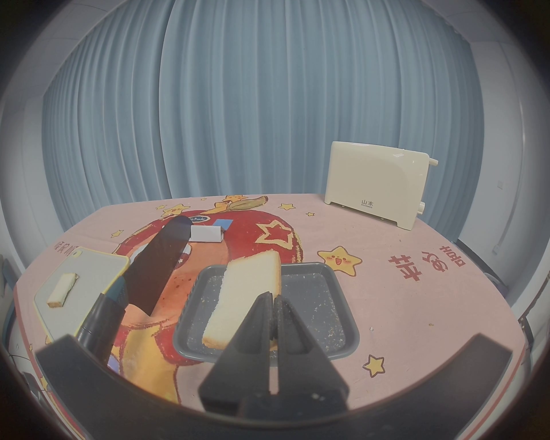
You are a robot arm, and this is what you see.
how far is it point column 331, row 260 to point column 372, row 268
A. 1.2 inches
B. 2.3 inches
B
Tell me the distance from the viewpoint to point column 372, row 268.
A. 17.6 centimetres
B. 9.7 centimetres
A
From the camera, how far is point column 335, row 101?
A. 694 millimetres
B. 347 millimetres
A
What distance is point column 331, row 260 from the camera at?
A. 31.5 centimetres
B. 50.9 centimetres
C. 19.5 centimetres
C
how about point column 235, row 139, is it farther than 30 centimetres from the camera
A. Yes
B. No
A
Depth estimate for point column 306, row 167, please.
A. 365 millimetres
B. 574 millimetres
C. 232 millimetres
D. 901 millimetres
D
